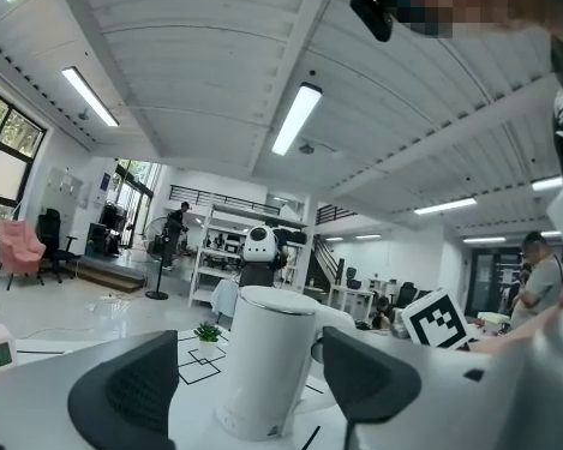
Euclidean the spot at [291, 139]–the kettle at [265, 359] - 2.3 meters
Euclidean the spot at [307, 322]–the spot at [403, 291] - 5.4 meters
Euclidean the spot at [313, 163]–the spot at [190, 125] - 2.2 meters
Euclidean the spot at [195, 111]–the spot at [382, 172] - 2.9 meters
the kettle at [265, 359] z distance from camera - 0.2 meters
